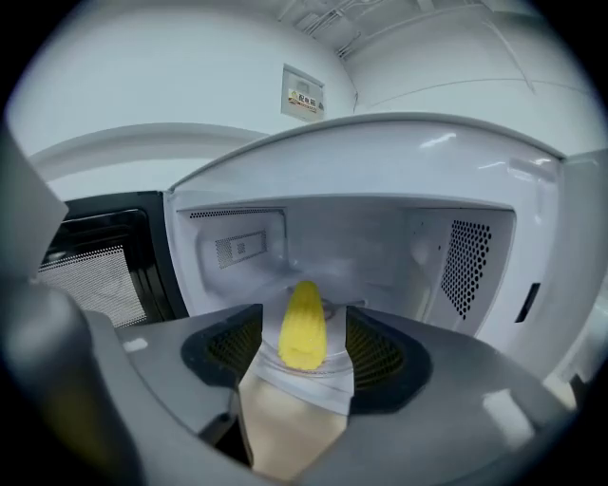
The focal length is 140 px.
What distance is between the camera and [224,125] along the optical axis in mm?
649

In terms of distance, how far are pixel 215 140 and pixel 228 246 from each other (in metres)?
0.934

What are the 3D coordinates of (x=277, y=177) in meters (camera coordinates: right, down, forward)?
(-0.014, -0.032, 0.072)

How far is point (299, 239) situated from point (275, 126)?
35.86 inches

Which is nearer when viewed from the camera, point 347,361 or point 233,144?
point 347,361

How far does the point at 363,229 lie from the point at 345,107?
1645 millimetres

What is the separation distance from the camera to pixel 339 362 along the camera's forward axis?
0.456 feet

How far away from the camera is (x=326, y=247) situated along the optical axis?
374 mm

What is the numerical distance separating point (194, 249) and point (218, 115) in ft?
3.040

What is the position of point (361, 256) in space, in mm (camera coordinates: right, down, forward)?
(137, 44, 331)

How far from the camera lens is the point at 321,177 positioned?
62mm

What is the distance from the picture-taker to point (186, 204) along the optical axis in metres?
0.131

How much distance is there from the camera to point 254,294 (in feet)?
0.921

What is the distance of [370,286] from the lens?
0.295 metres

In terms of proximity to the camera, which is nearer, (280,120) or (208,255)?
(208,255)

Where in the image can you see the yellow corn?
(305, 324)

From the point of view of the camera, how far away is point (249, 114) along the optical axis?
71.3 cm

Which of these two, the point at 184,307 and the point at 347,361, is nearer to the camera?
the point at 347,361
